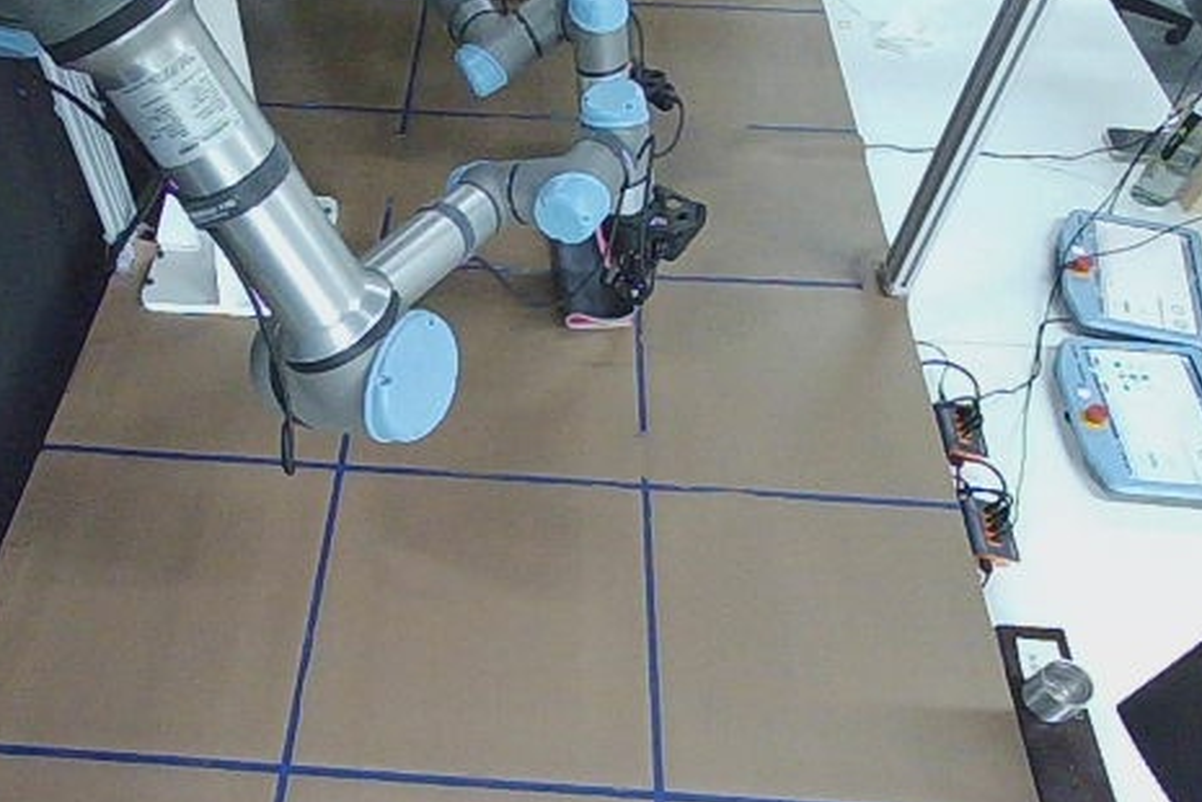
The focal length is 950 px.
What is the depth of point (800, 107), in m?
1.73
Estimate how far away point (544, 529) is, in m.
1.20
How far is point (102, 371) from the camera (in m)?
1.35
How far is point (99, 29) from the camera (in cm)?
59.5
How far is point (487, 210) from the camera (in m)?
1.12
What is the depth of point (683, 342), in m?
1.39
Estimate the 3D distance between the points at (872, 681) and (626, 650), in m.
0.28
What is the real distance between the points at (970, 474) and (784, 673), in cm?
51.4
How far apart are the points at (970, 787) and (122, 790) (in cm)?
89.9
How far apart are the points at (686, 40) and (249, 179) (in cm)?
146.9
